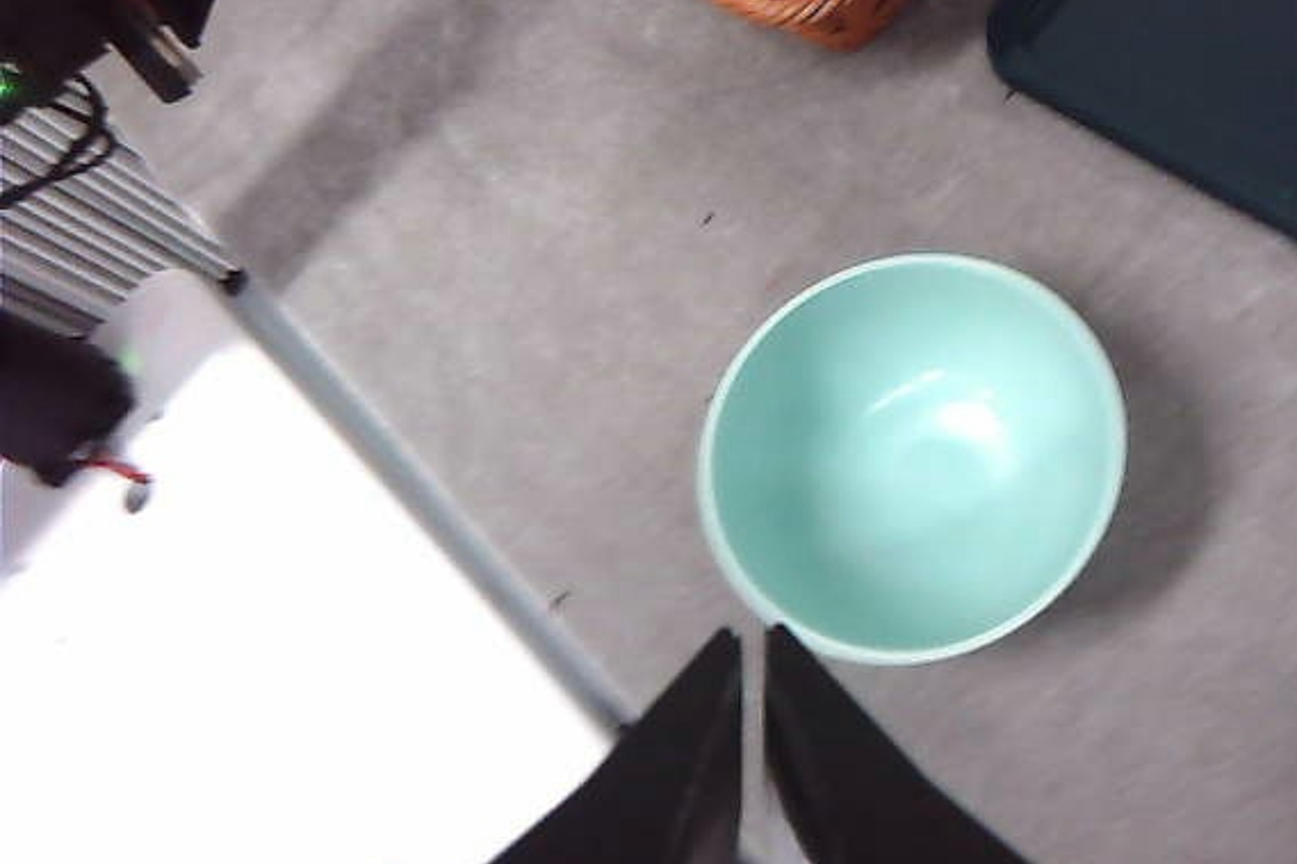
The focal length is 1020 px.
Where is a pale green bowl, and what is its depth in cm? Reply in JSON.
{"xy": [912, 454], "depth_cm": 34.5}
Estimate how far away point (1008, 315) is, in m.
0.315
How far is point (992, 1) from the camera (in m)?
0.395
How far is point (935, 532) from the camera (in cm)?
33.4
